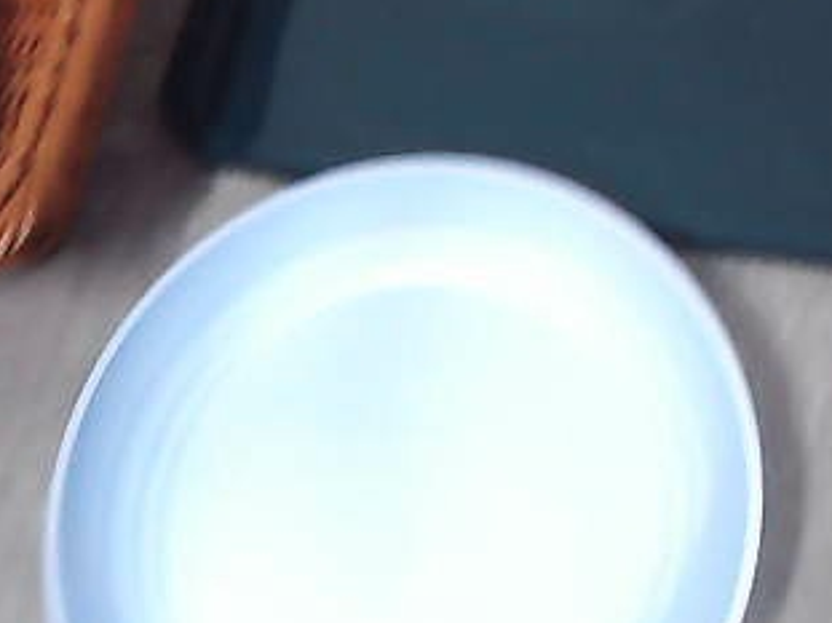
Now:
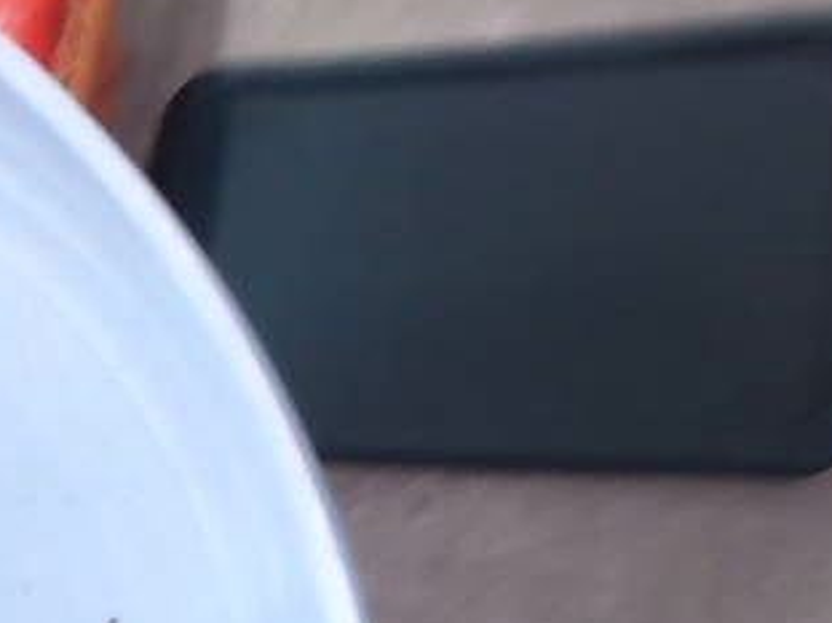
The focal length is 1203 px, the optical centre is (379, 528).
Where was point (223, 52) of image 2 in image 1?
out of view
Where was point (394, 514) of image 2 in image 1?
hidden
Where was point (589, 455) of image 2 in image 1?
[712, 234]
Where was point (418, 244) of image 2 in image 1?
out of view
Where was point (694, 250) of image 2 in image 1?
out of view
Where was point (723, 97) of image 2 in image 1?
out of view
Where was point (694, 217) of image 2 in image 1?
out of view
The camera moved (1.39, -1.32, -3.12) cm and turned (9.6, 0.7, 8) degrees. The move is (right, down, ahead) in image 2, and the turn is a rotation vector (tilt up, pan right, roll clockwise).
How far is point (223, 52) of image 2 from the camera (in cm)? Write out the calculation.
In image 1: out of view, so can't triangulate
Depth by eye ≈ 48.1 cm
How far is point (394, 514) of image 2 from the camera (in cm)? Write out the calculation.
In image 1: hidden, so can't triangulate
Depth by eye ≈ 39.0 cm
